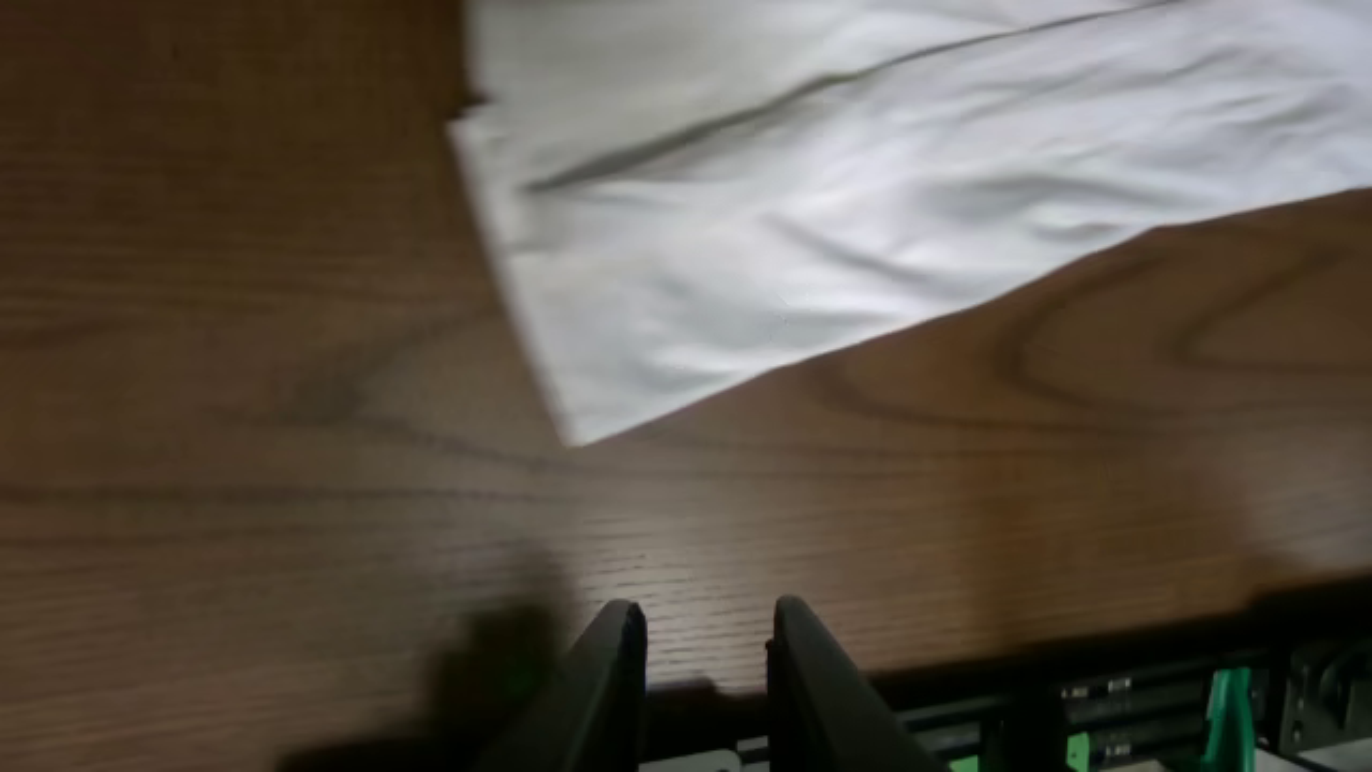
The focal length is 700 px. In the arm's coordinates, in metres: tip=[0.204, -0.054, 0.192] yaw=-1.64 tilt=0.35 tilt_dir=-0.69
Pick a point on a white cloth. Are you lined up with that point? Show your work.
White cloth: at (751, 211)
Going straight down, the gripper lands at: (589, 388)
Gap right in the image: about 0.064 m
Gap up in the image: about 0.072 m
Image right, in the arm's axes = (cos(yaw), sin(yaw)) = (cos(-1.64), sin(-1.64)) = (-0.069, -0.998)
Image up, in the arm's axes = (-sin(yaw), cos(yaw)) = (0.998, -0.069)
Move = gap right * image right + gap up * image up = 0.064 * (-0.069, -0.998) + 0.072 * (0.998, -0.069) = (0.067, -0.069) m
Goal = tip + move = (0.204, -0.054) + (0.067, -0.069) = (0.271, -0.123) m
Distance to move = sqrt(0.067^2 + (-0.069)^2) = 0.096 m
Lined up (within 0.02 m)? 0.096 >= 0.02, so no
